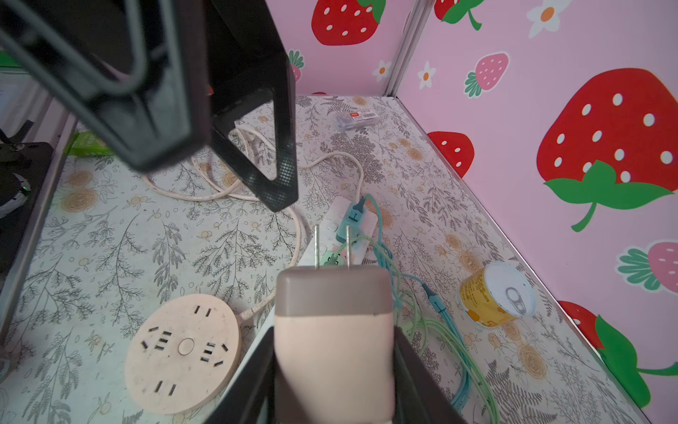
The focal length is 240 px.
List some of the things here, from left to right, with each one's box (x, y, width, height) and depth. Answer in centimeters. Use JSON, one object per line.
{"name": "green packet", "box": [68, 131, 46, 26], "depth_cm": 36.9}
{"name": "round beige power strip", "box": [125, 294, 116, 120], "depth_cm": 23.9}
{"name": "white power strip", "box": [298, 196, 80, 70], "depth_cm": 36.0}
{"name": "clear plastic box", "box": [332, 110, 48, 21], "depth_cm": 55.4}
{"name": "teal plug", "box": [335, 197, 31, 46], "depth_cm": 31.4}
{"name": "teal cable", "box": [356, 194, 143, 229], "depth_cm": 32.8}
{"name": "yellow can", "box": [459, 261, 76, 67], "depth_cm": 32.1}

